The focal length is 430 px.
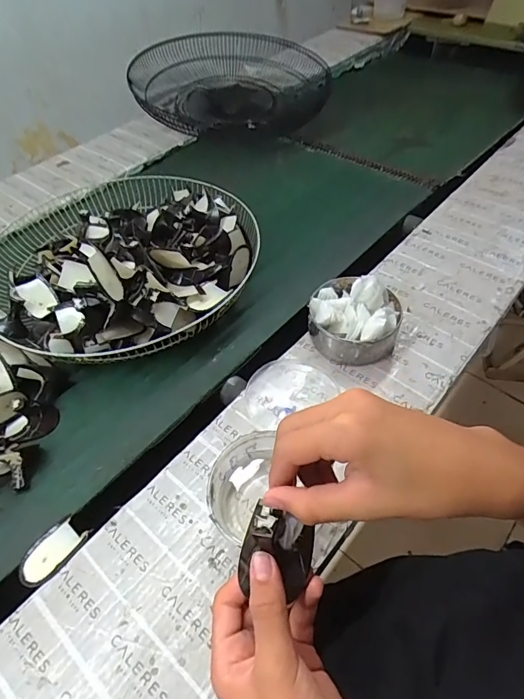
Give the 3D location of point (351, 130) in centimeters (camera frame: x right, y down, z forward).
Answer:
(22.9, -55.8, 110.2)

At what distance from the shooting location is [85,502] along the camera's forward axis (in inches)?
19.61

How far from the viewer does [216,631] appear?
286mm

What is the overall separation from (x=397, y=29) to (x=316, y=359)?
1737mm

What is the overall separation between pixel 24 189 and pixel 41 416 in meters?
0.610

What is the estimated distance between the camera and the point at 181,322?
1.935ft

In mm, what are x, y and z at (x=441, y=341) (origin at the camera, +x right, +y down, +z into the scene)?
(249, -11, 599)

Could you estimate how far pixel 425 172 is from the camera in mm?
1266

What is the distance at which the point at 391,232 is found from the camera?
78.6cm

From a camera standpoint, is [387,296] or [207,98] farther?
[207,98]

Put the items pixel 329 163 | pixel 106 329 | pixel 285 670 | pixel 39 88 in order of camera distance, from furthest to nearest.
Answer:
1. pixel 39 88
2. pixel 329 163
3. pixel 106 329
4. pixel 285 670

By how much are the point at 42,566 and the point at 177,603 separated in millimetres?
153

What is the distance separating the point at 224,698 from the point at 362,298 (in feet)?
1.423

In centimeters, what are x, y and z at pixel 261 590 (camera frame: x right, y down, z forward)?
(-0.1, 14.9, 26.7)

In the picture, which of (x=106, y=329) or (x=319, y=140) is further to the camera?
(x=319, y=140)

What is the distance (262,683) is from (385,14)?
2142mm

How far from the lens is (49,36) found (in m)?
1.585

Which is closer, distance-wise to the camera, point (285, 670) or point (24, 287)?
point (285, 670)

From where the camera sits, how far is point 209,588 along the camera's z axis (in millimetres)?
415

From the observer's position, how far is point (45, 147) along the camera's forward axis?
1914mm

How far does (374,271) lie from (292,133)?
0.561 m

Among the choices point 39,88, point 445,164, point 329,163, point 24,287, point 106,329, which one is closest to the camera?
point 106,329

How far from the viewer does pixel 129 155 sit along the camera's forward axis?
1.008 meters
